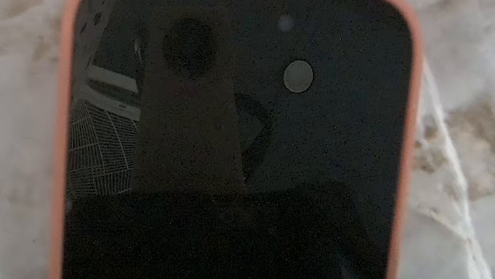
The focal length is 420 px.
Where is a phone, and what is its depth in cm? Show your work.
Location: (169, 271)
Opposite edges: (54, 199), (400, 219)
Apparent span = √((400 - 54)² + (219 - 199)²) = 347 px
Real span ≈ 7.3 cm
Distance from the camera = focal length × real span / apparent span = 420 × 7.3 / 347 = 8.8 cm
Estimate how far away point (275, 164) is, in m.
0.087
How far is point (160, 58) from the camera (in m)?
0.084
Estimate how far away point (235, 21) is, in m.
0.085
